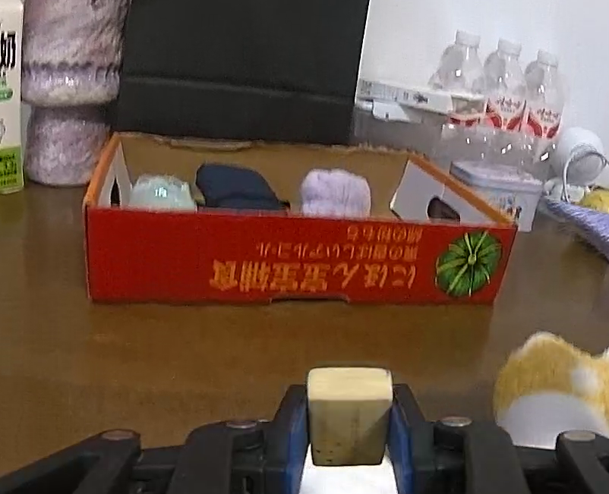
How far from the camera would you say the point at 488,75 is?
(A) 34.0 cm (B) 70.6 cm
B
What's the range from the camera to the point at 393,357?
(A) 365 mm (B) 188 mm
A
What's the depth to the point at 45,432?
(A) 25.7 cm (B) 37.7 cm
A
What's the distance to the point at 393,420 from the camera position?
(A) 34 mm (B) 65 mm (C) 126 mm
C
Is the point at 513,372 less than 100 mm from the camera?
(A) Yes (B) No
B
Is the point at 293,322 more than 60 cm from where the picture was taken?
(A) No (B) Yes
A
